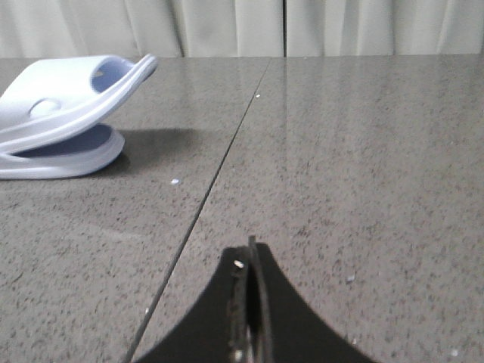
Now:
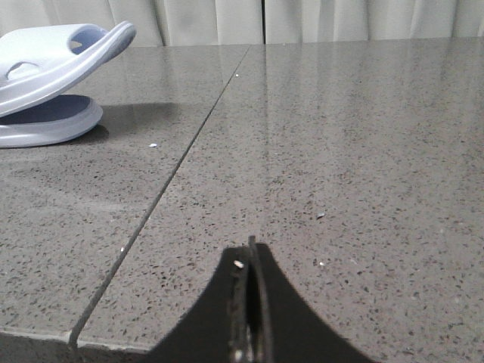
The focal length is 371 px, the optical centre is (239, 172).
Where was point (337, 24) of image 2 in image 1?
[361, 38]
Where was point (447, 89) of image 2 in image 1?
[478, 121]
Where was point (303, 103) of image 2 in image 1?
[327, 134]
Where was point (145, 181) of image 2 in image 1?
[168, 225]
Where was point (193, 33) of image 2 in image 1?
[213, 45]
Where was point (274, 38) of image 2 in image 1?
[296, 50]
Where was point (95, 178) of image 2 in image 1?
[118, 220]
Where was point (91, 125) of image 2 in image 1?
[113, 157]
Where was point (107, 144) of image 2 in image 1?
[129, 179]
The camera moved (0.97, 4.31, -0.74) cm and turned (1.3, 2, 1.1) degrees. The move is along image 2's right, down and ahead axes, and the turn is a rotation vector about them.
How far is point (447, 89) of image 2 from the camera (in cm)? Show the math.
Match in image 1: (478, 121)
Lens distortion: small
Corrected for the turn = (478, 121) rotated by (-1.3, -2, -1.1) degrees = (458, 126)
Shift in y = 126 - 89 = 37 px
Pixels from centre = 126 - 172 = -46 px
Depth = (focal length · move down - pixels from centre · move ahead) / shift = (371 · 4.31 - (-46) · (-0.74)) / 37 = (1599.01 - 34.04) / 37 = 1564.97 / 37 = 42.3 cm
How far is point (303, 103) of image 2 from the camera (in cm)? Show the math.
Match in image 1: (327, 134)
Lens distortion: small
Corrected for the turn = (327, 134) rotated by (-1.3, -2, -1.1) degrees = (313, 141)
Shift in y = 141 - 103 = 38 px
Pixels from centre = 141 - 172 = -31 px
Depth = (focal length · move down - pixels from centre · move ahead) / shift = (371 · 4.31 - (-31) · (-0.74)) / 38 = (1599.01 - 22.94) / 38 = 1576.07 / 38 = 41.5 cm
